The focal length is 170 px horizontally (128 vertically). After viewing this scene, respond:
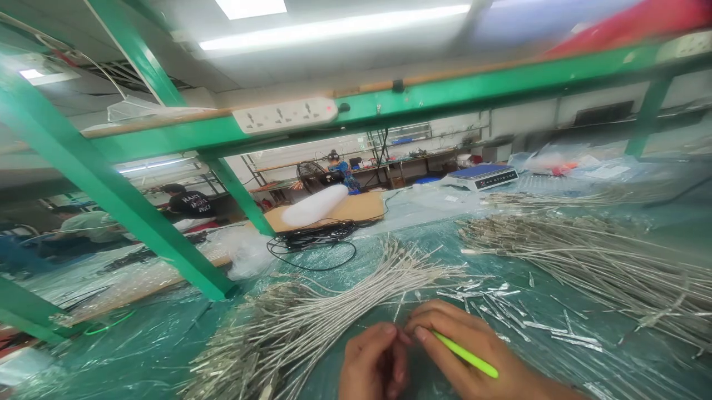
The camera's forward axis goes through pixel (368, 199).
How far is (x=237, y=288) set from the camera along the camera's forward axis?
49.5 centimetres

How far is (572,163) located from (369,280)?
128.0 centimetres

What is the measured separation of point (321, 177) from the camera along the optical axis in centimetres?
141.1

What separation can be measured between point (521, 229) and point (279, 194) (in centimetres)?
457.9

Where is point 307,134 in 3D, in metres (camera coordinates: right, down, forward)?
(-0.207, -0.292, 0.588)

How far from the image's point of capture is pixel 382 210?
2.869 feet

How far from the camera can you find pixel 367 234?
674mm

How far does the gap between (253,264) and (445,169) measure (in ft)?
12.51

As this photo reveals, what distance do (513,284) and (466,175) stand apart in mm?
743

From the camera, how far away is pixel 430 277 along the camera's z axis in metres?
0.39

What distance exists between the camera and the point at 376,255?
52.8 centimetres

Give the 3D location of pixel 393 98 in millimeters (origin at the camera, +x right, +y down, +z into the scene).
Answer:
(48, -265, 342)

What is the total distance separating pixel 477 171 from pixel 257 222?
44.20 inches

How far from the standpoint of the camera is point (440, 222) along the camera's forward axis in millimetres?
670

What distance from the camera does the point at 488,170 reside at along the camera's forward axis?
929 mm

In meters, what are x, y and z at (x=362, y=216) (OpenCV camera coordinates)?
(-0.028, 0.105, 0.813)

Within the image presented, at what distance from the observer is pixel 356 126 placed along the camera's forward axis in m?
0.64
